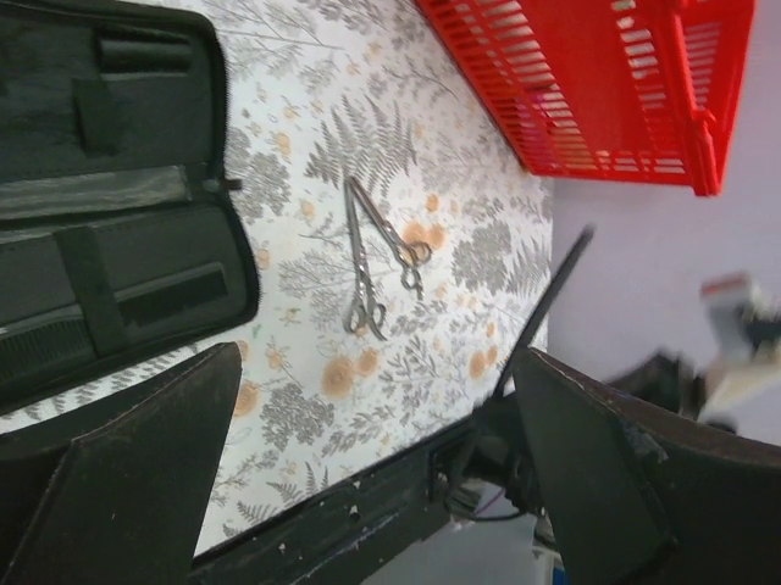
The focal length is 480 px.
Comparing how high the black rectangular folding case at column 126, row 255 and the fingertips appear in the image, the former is higher.
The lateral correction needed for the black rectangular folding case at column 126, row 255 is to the left.
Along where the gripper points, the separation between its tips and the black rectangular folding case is 0.131 meters.
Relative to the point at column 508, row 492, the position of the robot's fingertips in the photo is higher.
